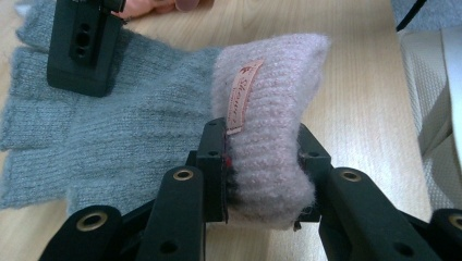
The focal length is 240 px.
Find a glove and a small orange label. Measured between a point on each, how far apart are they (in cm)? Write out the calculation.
Glove: pixel (95, 148), depth: about 10.1 cm
Small orange label: pixel (245, 74), depth: about 9.8 cm
Offset in the image plane: about 7.1 cm
Depth offset = 10.1 - 9.8 = 0.3 cm
Distance = sqrt(offset in the image plane^2 + depth offset^2) = sqrt(7.1^2 + 0.3^2) = 7.1 cm
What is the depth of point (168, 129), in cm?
11.3
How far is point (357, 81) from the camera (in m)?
0.169
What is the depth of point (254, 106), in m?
0.089
